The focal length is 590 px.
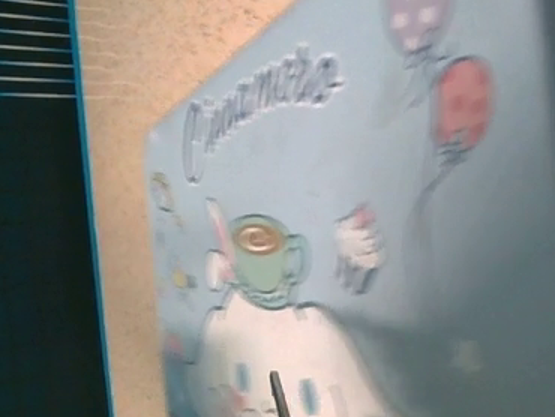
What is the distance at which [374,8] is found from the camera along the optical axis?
0.103m

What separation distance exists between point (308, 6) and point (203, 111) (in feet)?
0.179

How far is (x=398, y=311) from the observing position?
0.333 ft

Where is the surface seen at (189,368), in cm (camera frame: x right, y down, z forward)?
(-2.9, 5.3, 19.1)

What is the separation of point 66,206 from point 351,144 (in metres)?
0.677

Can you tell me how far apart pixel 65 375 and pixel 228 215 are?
0.640 m

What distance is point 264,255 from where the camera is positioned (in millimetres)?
140

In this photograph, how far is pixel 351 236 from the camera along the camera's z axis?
0.109 m

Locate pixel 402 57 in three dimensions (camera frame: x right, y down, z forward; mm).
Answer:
(21, -24, 97)

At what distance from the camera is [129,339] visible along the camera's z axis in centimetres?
56.8

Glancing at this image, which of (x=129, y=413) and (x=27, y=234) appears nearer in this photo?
(x=129, y=413)

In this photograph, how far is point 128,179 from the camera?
0.530 metres

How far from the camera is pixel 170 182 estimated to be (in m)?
0.194

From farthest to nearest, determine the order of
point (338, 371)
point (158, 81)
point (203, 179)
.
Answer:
point (158, 81)
point (203, 179)
point (338, 371)

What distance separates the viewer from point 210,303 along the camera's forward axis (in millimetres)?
172

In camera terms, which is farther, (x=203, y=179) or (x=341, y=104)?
(x=203, y=179)

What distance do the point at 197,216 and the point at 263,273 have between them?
4.2 cm

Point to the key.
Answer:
(284,411)
